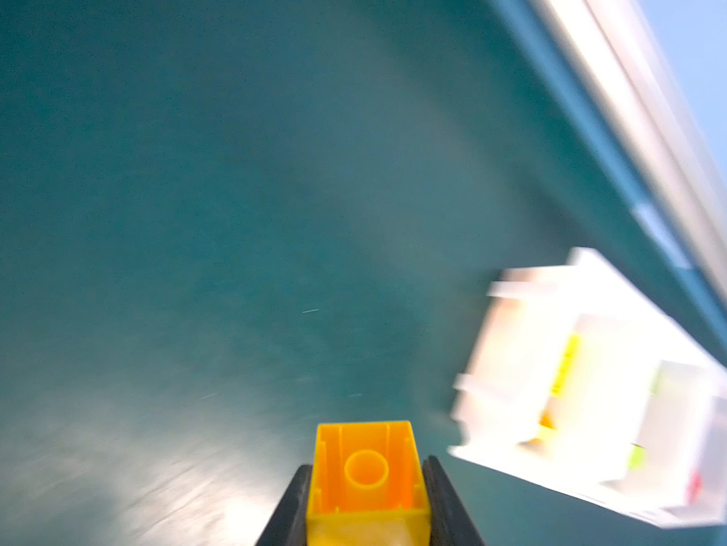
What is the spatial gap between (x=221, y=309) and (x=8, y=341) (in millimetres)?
109

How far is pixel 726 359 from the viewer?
18.86 inches

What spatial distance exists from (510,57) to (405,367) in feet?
0.946

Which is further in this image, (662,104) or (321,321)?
(662,104)

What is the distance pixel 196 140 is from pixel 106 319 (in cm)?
11.8

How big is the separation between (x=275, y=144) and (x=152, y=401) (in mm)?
181

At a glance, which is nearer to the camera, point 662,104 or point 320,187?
point 320,187

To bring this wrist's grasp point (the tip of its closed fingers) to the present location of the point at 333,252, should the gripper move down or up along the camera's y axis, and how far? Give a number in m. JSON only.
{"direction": "up", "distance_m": 0.068}

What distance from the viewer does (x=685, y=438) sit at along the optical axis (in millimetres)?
293

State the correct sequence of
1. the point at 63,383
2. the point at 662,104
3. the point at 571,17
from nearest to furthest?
the point at 63,383
the point at 571,17
the point at 662,104

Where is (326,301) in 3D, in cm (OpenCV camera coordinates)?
(-2.8, 2.1, 23.7)

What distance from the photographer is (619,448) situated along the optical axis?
0.819 feet

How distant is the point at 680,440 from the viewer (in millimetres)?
293

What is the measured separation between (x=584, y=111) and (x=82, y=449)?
49.6 cm

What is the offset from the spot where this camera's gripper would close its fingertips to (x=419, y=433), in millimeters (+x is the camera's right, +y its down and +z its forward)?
(50, 82, 177)

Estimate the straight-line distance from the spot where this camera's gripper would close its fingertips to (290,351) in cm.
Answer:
14.5

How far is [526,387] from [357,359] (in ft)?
0.417

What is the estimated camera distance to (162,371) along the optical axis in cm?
19.7

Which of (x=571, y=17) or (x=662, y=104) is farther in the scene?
(x=662, y=104)

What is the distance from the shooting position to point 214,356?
0.209m

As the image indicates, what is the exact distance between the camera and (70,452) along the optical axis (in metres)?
0.180

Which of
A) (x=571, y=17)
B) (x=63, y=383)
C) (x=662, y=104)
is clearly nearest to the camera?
(x=63, y=383)

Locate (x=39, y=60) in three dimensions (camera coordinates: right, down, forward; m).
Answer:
(-0.179, -0.110, 0.174)

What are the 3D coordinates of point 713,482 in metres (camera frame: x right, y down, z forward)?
(0.406, 0.227, 0.341)

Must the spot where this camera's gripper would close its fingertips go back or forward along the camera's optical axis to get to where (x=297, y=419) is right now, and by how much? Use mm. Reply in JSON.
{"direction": "forward", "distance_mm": 137}

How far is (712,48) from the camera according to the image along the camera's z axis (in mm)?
254

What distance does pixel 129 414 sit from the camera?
19.1 centimetres
